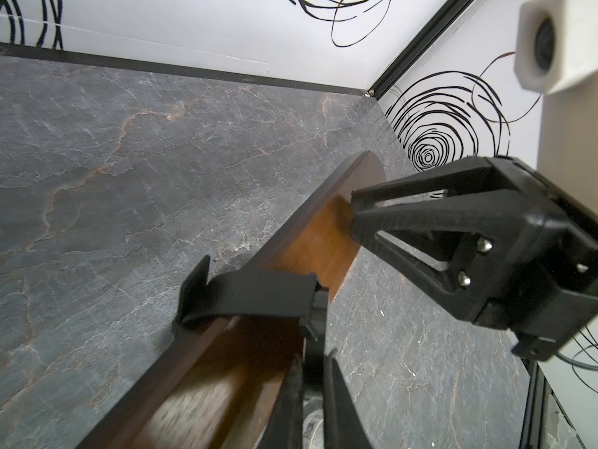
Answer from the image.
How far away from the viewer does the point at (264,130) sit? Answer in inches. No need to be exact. Looks like 15 in.
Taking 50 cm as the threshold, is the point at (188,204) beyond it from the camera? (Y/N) N
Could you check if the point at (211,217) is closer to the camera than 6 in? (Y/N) N
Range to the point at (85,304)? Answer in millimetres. It's roughly 199 mm from the lens.
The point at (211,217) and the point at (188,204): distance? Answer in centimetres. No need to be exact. Somewhere around 3 cm.
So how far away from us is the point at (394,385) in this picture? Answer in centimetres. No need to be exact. Depth: 32 cm.
